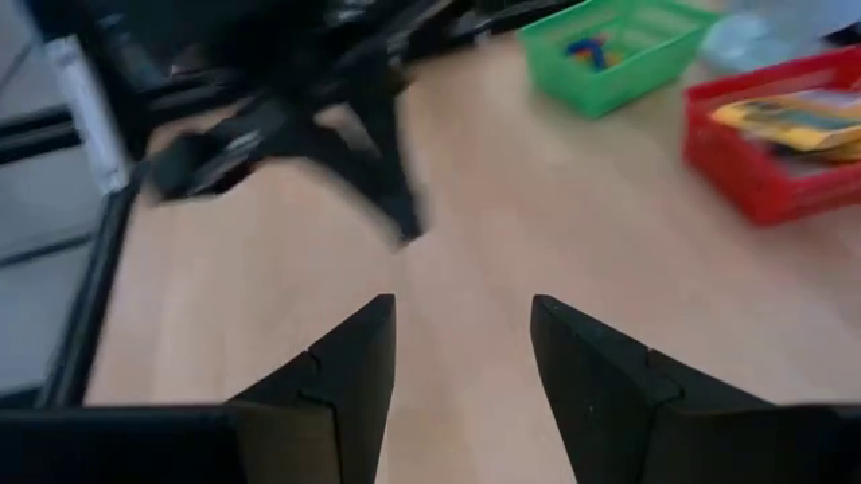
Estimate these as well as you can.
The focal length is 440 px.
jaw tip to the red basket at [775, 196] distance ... 27.7 cm
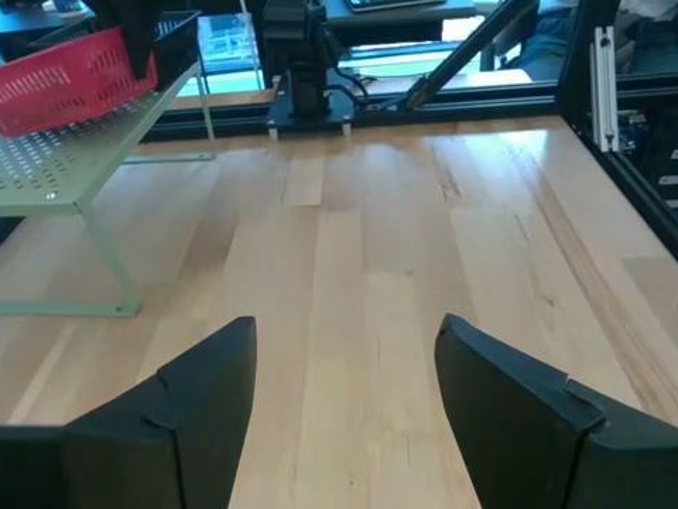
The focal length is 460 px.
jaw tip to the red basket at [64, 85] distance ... 36.9 cm
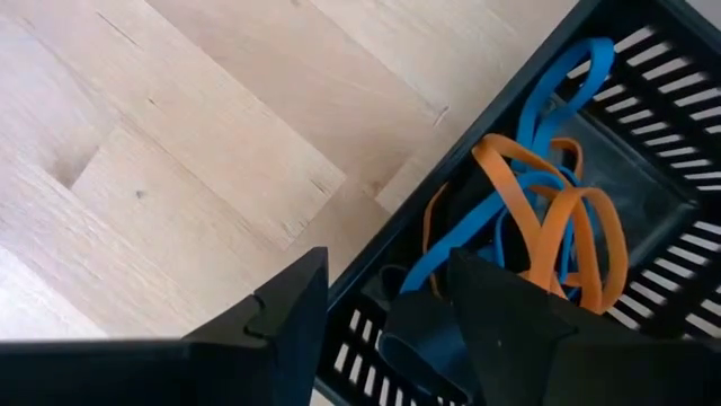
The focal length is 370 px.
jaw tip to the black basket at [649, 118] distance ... 11.3 cm
